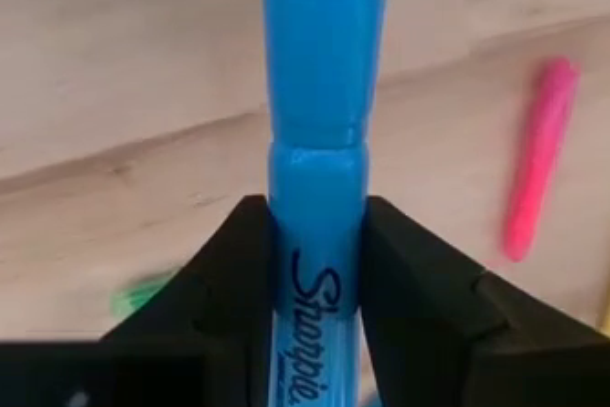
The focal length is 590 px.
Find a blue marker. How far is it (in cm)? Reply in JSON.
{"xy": [313, 157], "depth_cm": 9.0}
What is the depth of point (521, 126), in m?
0.238
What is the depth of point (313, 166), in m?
0.090
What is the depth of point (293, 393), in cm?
9.5
